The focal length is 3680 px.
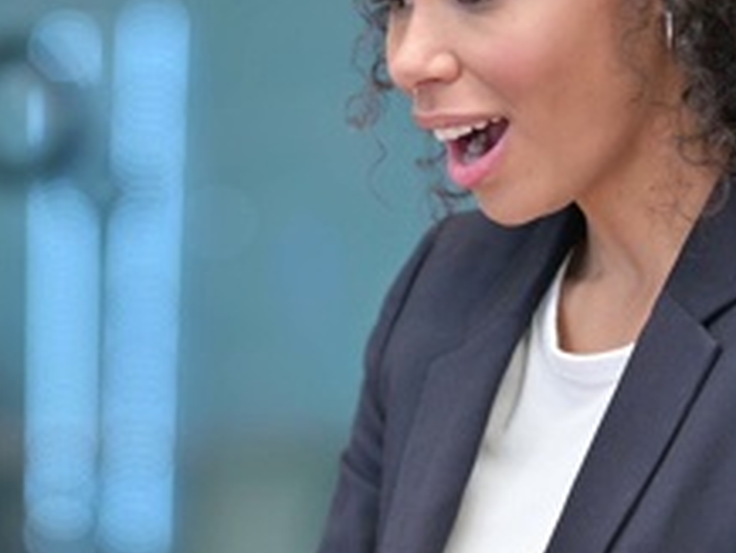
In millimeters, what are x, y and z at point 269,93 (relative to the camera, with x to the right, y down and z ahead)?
(-135, -251, 5036)

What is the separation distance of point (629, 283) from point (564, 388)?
0.08 metres

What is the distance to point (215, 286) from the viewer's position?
499cm

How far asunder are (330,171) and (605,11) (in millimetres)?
2884

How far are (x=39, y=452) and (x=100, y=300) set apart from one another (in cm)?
22

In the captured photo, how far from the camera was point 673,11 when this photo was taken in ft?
7.21

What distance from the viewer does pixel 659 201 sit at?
2276mm

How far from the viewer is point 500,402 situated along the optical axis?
2.35 metres

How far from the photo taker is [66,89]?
489 cm

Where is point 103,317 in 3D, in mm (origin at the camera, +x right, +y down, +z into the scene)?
(-353, 54, 4908)

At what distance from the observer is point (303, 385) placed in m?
5.06

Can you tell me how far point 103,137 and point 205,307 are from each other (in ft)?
0.89

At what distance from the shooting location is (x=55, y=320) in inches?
192

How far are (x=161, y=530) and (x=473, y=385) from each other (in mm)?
2647

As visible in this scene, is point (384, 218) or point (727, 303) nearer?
point (727, 303)

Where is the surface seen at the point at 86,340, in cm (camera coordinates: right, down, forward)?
(-38, 9, 490)

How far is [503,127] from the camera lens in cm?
219

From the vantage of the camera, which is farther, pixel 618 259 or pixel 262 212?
pixel 262 212

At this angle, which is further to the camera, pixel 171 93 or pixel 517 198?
pixel 171 93

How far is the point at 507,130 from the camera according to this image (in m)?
2.19

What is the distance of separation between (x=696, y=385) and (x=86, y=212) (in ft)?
9.27
